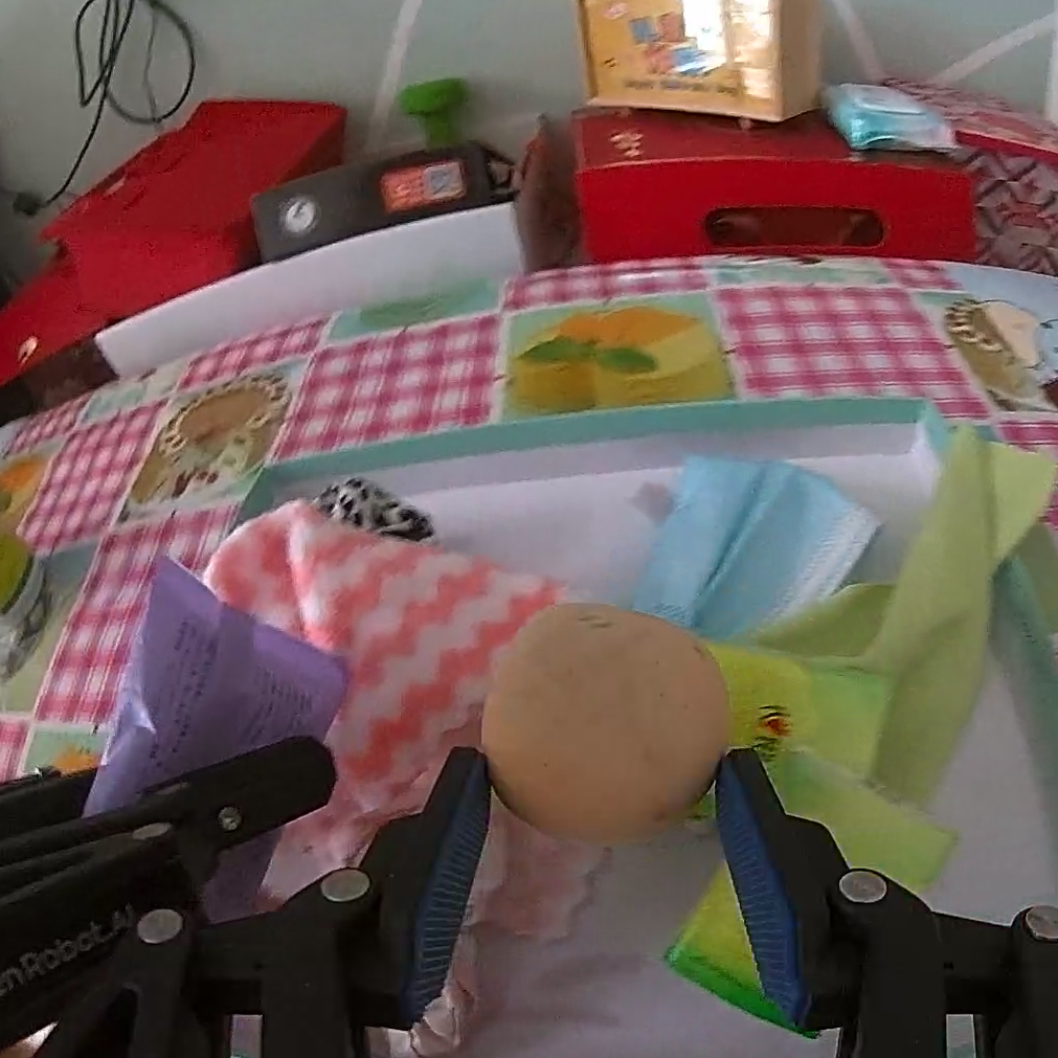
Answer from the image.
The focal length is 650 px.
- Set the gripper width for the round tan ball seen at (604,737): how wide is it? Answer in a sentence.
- The width across the round tan ball seen at (604,737) works out to 4.5 cm.
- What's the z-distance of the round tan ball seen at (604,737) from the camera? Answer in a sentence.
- Along the camera's viewing axis, the round tan ball seen at (604,737) is 11.3 cm out.
